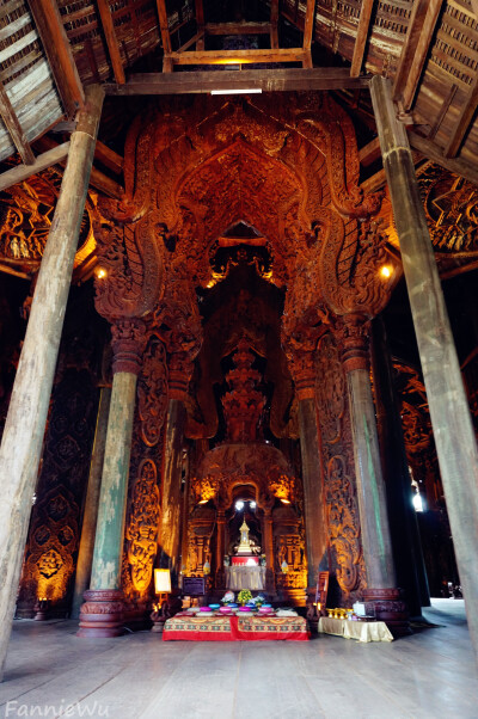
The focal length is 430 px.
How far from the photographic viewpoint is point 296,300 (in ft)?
27.6

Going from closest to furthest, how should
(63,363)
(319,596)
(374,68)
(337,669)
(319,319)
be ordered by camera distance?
1. (337,669)
2. (374,68)
3. (319,596)
4. (319,319)
5. (63,363)

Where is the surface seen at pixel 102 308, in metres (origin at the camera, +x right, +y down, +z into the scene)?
(-2.26, -0.84, 7.15)

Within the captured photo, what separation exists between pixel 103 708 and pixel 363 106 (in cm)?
873

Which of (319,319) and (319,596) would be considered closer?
(319,596)

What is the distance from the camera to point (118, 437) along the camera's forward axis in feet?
21.7

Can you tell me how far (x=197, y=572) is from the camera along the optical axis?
49.0 ft

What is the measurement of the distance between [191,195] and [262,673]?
25.8 ft

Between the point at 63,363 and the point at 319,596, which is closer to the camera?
the point at 319,596

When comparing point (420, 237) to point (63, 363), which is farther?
point (63, 363)

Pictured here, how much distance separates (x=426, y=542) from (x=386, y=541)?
18507 millimetres

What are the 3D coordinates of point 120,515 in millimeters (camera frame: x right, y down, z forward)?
(-1717, 2252, 6258)

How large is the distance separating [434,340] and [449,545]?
71.0 feet

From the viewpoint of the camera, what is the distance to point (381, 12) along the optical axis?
4914 mm

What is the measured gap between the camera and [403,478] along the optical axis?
9.91 m

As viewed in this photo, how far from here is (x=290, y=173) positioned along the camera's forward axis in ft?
27.2

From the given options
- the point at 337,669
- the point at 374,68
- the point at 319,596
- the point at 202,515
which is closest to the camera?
the point at 337,669

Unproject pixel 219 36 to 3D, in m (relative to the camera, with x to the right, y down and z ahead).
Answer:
(-0.35, -5.69, 7.63)

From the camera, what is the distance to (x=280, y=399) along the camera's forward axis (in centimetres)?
1590

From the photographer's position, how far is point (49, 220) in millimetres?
9000

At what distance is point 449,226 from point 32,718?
1013 centimetres

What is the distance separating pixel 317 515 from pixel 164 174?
6856 millimetres

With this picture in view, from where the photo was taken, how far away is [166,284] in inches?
307
